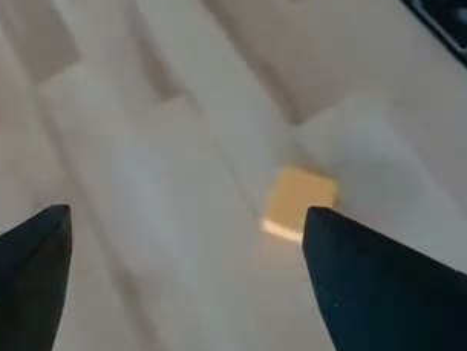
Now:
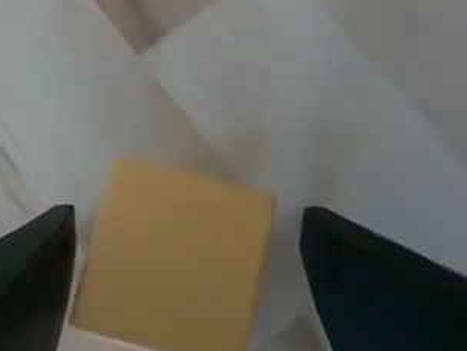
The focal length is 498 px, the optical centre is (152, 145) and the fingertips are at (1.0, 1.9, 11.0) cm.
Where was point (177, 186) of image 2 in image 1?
[304, 176]
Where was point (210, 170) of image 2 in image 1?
[318, 174]
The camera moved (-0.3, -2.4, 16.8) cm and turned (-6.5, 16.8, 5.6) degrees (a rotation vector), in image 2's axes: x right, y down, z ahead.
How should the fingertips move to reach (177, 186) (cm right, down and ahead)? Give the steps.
Match in image 1: (304, 176)
Lens distortion: small
Corrected for the turn = (304, 176) rotated by (6.5, -16.8, -5.6) degrees = (153, 112)
Parallax in y = 112 - 186 = -74 px
Pixels from centre = 112 - 145 = -33 px
Depth = (focal length * move down - pixels from centre * move ahead) / parallax = (498 * (-2.4) - (-33) * 16.8) / (-74) = (-1195.2 - (-554.4)) / (-74) = -640.8 / (-74) = 8.7 cm
Right of the camera = (x - centre x) * depth / focal length = (177 - 152) * 8.7 / 498 = 0.4 cm
Down from the camera = (y - centre y) * depth / focal length = (186 - 145) * 8.7 / 498 = 0.7 cm
From the fingertips = (right, down, depth) - fingertips = (0.4, 0.7, 8.7) - (1.0, 1.9, 11.0) = (-0.6, -1.2, -2.3) cm
Between the fingers? no
